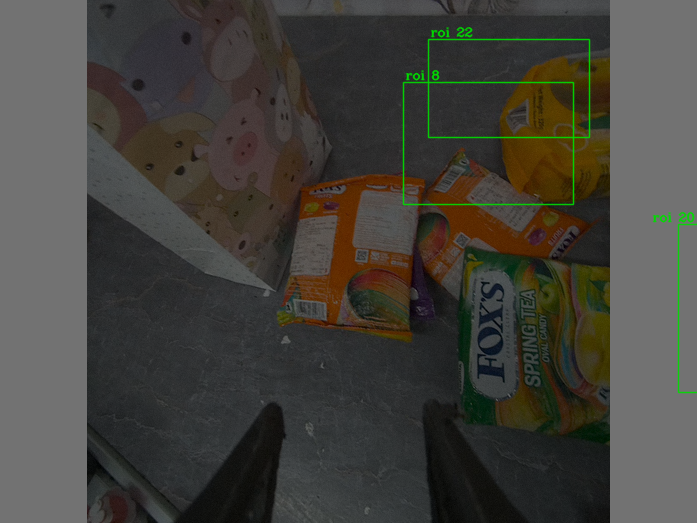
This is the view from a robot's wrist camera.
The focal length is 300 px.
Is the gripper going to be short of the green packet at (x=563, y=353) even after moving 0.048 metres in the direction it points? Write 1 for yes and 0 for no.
1
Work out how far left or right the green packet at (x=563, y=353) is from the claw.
Right 0.165 metres
